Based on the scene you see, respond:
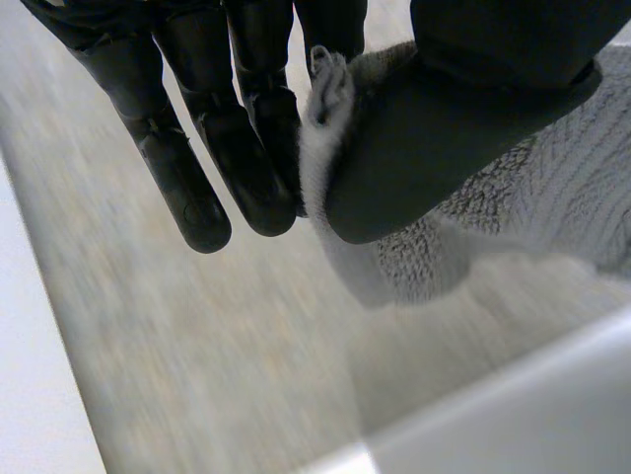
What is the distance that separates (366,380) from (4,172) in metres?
0.603

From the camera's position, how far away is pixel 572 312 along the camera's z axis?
601 millimetres

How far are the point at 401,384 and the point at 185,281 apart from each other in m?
0.351

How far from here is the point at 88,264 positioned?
0.563 meters

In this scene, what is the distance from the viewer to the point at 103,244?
1.870 feet

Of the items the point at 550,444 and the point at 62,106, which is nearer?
the point at 550,444

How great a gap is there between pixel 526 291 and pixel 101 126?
713 millimetres

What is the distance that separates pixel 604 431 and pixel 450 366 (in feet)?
0.625

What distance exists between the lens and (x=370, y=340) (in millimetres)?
574

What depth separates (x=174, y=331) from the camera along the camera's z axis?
555 mm

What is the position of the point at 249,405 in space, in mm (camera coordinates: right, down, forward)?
(-94, 233, 544)

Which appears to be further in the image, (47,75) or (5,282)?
(47,75)

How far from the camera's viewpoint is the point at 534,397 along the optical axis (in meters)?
0.505

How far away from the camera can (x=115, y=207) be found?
1.903 feet

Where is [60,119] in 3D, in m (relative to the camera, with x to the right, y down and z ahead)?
(-0.397, -0.187, 0.595)

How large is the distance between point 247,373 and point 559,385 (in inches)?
16.53

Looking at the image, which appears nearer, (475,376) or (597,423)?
(597,423)

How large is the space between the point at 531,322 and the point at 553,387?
4.50 inches

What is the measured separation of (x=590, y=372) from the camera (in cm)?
50.1

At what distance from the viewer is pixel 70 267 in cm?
55.9

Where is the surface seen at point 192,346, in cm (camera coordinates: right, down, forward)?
(-17.7, 15.2, 55.3)
